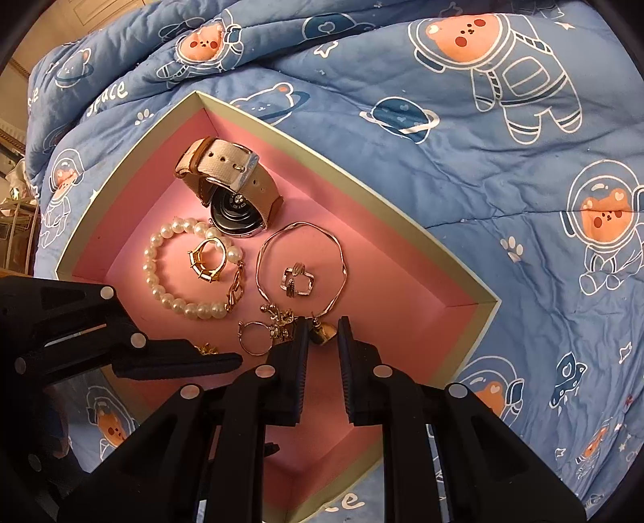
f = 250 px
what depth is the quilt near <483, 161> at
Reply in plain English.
The scene depth at the quilt near <483, 161> is 13 centimeters.

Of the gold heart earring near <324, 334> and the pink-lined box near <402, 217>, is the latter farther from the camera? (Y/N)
N

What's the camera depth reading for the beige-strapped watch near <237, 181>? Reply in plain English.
Relative to the camera, the beige-strapped watch near <237, 181> sits at a depth of 9 centimeters.

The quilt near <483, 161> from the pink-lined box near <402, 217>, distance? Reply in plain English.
A straight line from the quilt near <483, 161> to the pink-lined box near <402, 217> would be 10 centimeters long.

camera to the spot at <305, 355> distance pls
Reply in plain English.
Seen from the camera, the spot at <305, 355> lies at a depth of 9 centimeters.

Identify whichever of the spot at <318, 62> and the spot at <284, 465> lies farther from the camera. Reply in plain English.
Between the spot at <318, 62> and the spot at <284, 465>, the greater distance from the camera belongs to the spot at <318, 62>.

